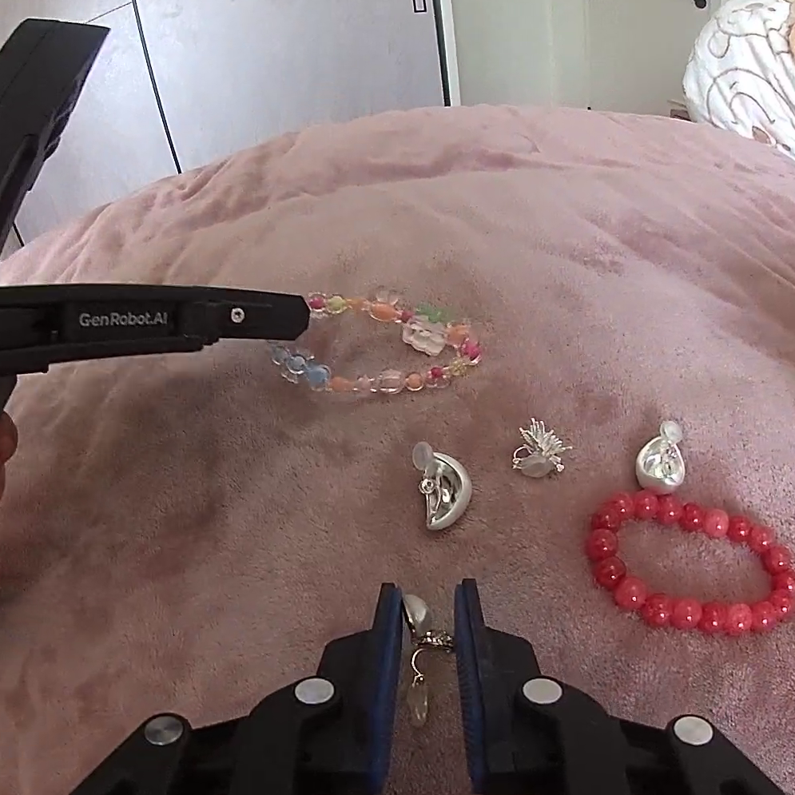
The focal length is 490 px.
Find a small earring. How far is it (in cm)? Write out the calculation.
Position in the image: (446, 482)
Edges: (420, 488), (469, 478)
Apparent size = sqrt((469 - 420)^2 + (488 - 478)^2) = 50 px
Real size: about 1.7 cm
Distance from the camera = focal length * real size / apparent size = 490 * 1.7 / 50 = 16.7 cm
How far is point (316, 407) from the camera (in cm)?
19.9
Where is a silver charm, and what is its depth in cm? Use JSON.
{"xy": [539, 453], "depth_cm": 17.0}
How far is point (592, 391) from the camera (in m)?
0.194
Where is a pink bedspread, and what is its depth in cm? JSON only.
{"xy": [201, 518], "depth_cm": 16.5}
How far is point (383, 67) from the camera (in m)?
1.162
